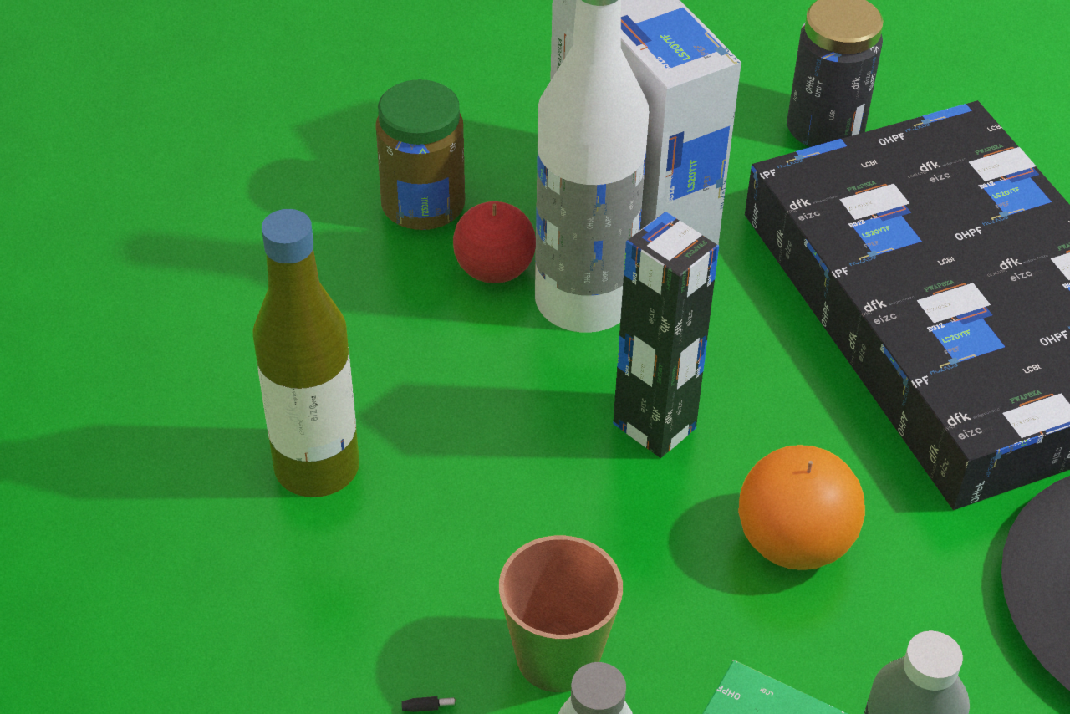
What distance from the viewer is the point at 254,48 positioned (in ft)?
5.115

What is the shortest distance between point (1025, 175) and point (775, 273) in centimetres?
20.6

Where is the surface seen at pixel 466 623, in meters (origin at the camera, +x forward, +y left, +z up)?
(1.170, 0.044, -0.174)

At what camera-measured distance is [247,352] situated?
1.324 meters

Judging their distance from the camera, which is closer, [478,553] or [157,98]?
[478,553]

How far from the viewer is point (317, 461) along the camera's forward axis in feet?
3.960

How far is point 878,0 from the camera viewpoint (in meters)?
1.616

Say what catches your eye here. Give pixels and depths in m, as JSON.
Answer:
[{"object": "box", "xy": [664, 332], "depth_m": 1.171}, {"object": "jar", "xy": [420, 155], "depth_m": 1.346}]

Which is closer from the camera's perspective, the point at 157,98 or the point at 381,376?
the point at 381,376

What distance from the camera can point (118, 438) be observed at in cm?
126.9

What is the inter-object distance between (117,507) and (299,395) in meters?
0.172

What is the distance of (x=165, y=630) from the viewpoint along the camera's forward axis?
3.815 ft

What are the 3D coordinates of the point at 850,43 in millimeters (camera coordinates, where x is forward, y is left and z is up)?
(1392, -245, 243)

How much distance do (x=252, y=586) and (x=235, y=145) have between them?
0.439 metres

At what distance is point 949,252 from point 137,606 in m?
0.633

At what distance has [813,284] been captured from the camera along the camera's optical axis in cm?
134.3

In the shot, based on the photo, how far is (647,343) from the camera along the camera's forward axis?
119.3cm

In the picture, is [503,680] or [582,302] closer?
[503,680]
